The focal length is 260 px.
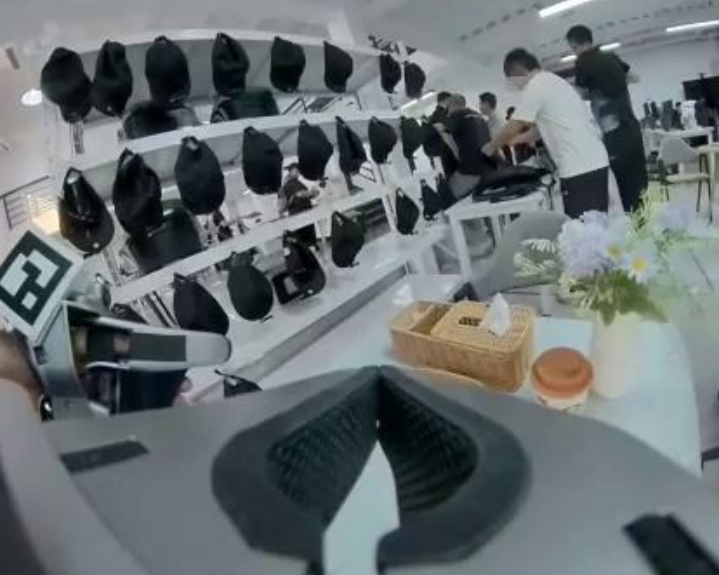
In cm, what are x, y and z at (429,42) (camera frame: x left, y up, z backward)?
(-91.9, 328.2, -253.4)

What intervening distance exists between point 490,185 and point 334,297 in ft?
3.94

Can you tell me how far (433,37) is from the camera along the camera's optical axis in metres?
2.56

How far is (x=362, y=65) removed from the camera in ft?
4.45

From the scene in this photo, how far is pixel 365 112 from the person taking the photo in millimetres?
1228

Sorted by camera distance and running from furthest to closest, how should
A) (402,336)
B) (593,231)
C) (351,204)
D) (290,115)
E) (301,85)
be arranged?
(301,85), (351,204), (290,115), (402,336), (593,231)

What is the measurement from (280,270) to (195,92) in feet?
3.55

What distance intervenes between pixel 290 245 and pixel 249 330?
41.3 centimetres

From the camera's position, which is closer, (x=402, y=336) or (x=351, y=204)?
(x=402, y=336)

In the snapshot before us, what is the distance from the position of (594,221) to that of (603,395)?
0.28 metres

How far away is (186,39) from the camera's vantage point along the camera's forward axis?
0.62m

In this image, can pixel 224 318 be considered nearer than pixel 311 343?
Yes

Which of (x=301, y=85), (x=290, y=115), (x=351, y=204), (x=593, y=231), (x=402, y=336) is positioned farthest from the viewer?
(x=301, y=85)

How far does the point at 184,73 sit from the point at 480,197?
162.9cm

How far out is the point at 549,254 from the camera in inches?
11.62

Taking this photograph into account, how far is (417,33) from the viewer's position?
92.28 inches

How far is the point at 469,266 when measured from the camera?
1.70 meters

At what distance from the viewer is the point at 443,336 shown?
1.648 ft

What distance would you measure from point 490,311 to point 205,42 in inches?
53.21

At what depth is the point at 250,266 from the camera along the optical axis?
0.89 metres

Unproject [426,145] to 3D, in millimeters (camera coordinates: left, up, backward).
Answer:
(-432, 919, -1505)

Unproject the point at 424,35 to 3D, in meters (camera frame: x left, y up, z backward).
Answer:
(-0.826, 3.305, -2.441)

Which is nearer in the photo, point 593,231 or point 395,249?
point 593,231
